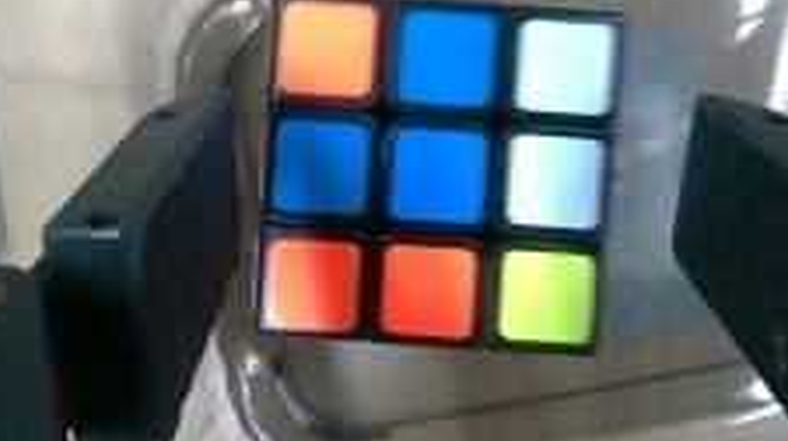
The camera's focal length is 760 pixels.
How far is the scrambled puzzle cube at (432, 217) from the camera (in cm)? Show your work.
Real span ≈ 4.5 cm
Edge pixels: (424, 341), (448, 5)
Apparent span = √((448 - 424)² + (341 - 5)²) = 337 px
Depth = focal length × real span / apparent span = 760 × 4.5 / 337 = 10.1 cm
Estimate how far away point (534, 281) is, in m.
0.097
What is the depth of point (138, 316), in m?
0.072
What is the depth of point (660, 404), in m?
0.182
